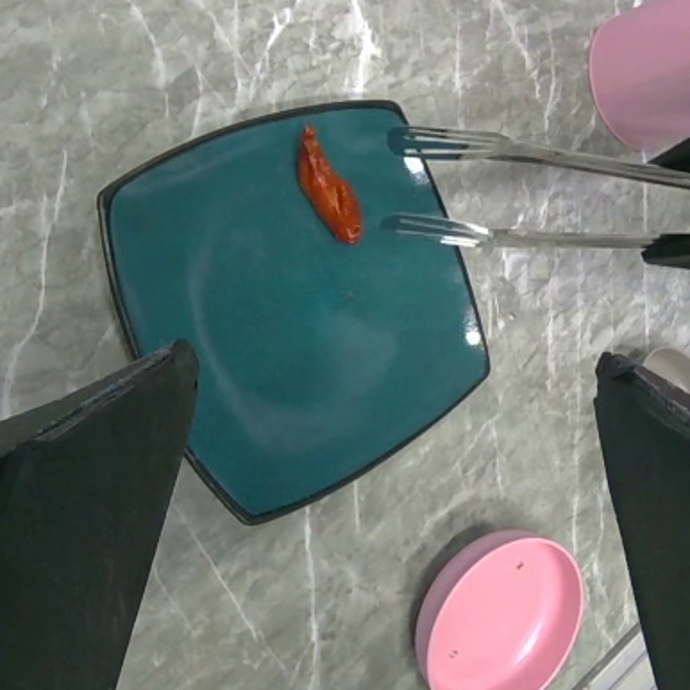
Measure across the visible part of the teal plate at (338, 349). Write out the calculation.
Actual span ≈ 18.5 cm
Edges: (221, 132), (371, 466)
Span in the image = √((371 - 221)² + (466 - 132)²) = 366 px
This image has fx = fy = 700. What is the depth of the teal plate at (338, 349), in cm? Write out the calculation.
Depth = focal length × actual span / span in the image = 700 × 18.5 / 366 = 35.4 cm
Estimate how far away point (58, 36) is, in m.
0.311
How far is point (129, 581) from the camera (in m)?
0.118
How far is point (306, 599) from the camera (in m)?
0.365
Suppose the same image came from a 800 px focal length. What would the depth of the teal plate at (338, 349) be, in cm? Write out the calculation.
Depth = focal length × actual span / span in the image = 800 × 18.5 / 366 = 40.4 cm
